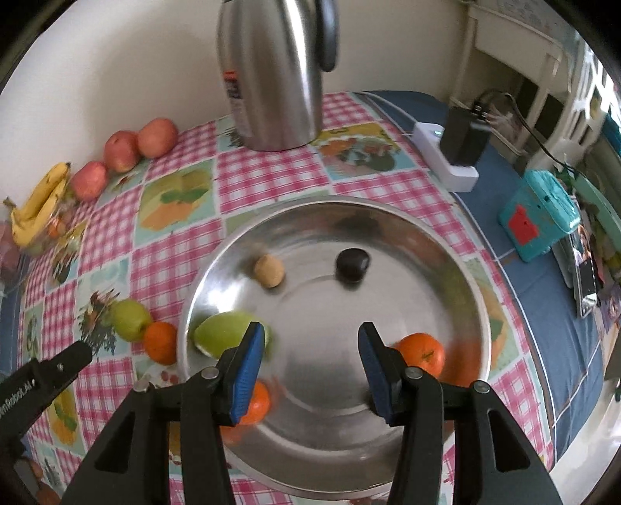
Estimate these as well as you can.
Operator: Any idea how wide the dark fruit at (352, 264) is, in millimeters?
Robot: 27mm.
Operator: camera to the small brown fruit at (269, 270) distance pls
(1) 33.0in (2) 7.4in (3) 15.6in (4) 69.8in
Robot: 2
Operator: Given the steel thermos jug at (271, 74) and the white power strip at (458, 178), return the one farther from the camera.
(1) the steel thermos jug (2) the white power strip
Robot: 2
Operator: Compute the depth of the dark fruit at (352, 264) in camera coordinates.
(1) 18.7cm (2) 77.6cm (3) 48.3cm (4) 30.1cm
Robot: 1
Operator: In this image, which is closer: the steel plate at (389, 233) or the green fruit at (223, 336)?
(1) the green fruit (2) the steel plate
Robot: 1
